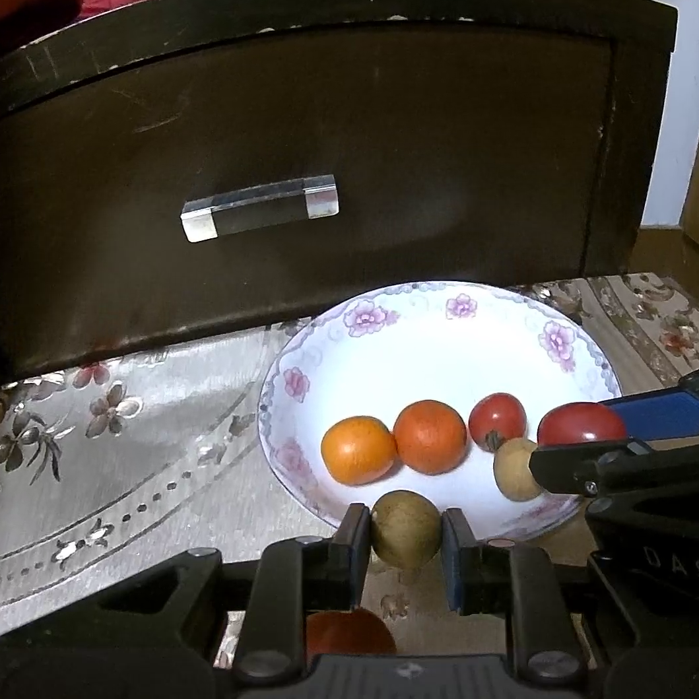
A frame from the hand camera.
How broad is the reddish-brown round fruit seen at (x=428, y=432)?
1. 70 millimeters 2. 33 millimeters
2
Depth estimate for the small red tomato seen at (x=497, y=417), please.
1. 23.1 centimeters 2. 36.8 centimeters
1
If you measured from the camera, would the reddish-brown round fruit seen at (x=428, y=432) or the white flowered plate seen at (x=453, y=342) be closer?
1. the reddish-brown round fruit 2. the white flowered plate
1
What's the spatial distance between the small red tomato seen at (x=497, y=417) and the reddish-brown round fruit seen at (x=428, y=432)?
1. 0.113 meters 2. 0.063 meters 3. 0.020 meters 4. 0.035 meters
4
